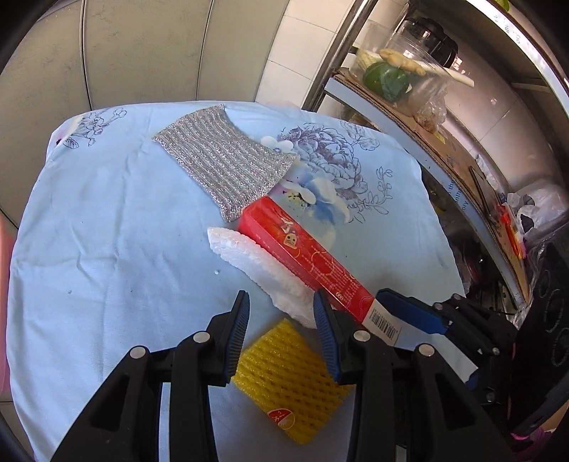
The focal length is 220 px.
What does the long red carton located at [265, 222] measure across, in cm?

2.4 cm

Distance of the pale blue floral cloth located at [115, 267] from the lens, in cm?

12.5 cm

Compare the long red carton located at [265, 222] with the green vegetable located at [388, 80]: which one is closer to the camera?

the long red carton

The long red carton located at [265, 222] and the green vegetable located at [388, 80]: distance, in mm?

422 mm

